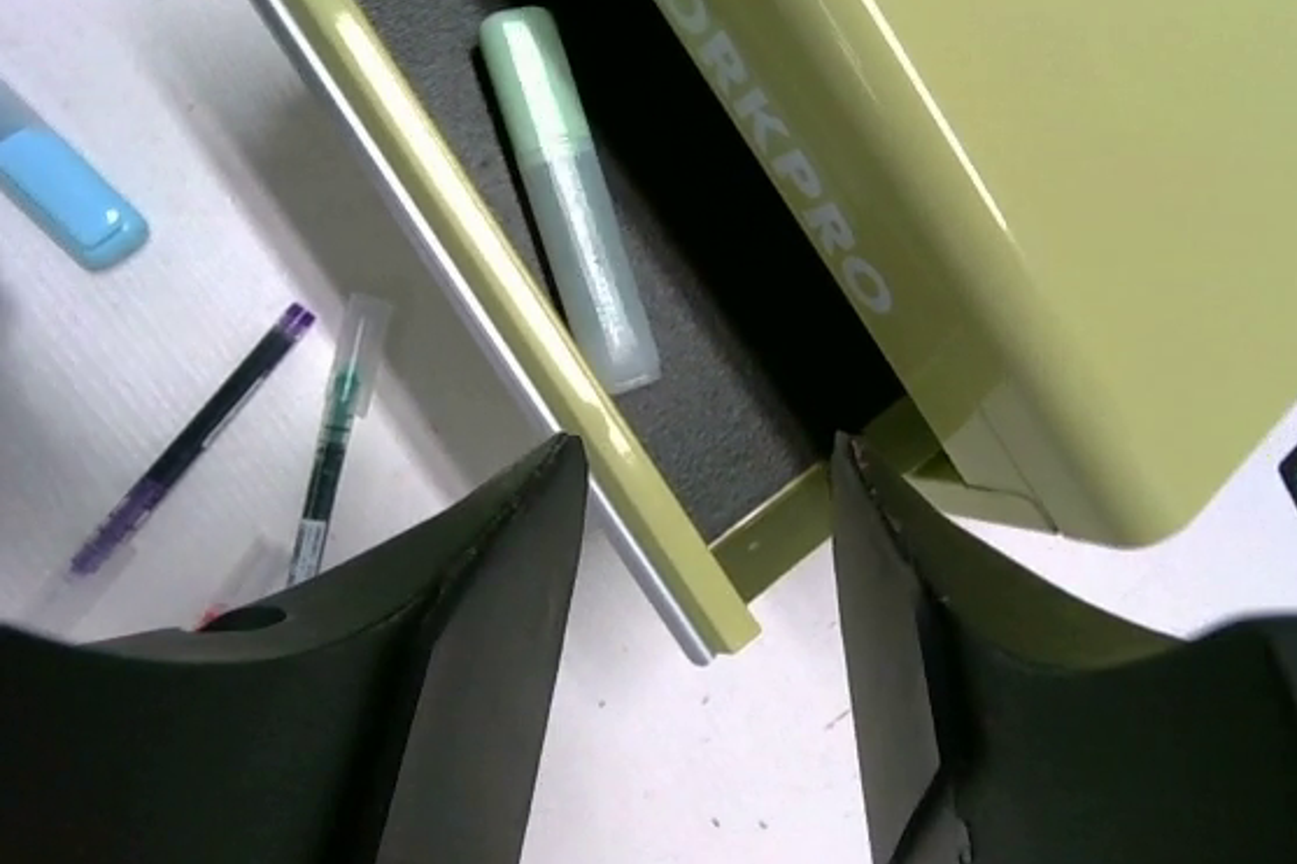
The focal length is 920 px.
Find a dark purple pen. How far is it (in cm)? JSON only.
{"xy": [257, 366], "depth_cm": 32.4}
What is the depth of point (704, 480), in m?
0.300
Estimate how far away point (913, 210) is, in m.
0.205
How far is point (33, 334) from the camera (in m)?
0.302
